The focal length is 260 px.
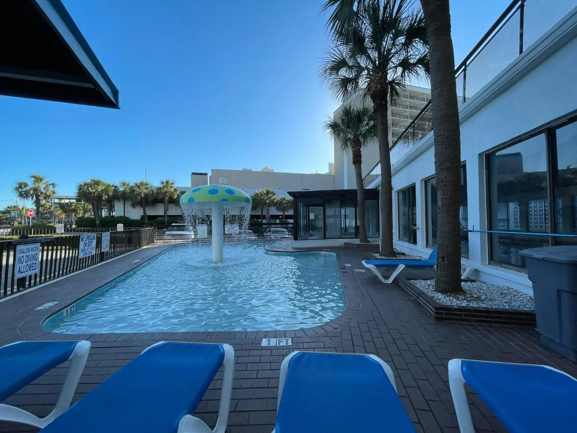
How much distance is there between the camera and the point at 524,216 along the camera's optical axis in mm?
4695

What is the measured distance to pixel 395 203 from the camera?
1352cm

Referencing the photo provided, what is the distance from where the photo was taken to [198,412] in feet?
6.72

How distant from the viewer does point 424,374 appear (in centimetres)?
250

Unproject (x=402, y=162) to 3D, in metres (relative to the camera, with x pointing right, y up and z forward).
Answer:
(4.79, 2.27, 11.16)

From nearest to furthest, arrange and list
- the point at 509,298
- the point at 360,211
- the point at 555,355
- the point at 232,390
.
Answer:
the point at 232,390 < the point at 555,355 < the point at 509,298 < the point at 360,211

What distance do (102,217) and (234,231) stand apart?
991 inches

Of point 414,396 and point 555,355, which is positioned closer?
point 414,396

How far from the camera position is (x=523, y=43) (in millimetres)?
4422

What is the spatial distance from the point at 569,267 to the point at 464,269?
380 cm

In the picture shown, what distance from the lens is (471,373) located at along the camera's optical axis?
1687 millimetres

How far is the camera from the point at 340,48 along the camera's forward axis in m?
9.35

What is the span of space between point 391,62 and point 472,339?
8.58 meters

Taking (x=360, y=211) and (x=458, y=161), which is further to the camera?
(x=360, y=211)

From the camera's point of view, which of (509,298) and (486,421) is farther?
(509,298)

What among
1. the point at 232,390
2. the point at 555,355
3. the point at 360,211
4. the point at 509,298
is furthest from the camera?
the point at 360,211

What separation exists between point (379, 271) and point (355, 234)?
29.9 feet

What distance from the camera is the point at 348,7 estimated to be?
17.3ft

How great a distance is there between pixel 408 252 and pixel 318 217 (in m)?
5.88

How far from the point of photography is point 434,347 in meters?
3.03

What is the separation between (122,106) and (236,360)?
12.7ft

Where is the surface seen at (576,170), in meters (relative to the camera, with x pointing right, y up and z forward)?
(4.00, 0.64, 3.68)

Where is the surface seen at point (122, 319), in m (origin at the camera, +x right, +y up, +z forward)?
(-2.77, -1.72, 4.42)
